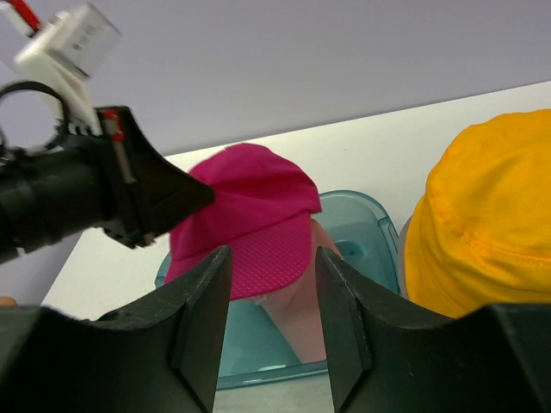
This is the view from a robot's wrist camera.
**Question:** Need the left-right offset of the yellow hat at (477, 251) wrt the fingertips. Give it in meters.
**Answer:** 0.146 to the right

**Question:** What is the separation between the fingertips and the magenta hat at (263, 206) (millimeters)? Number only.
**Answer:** 181

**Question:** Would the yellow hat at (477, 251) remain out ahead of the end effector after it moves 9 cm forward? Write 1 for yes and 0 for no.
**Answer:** 0

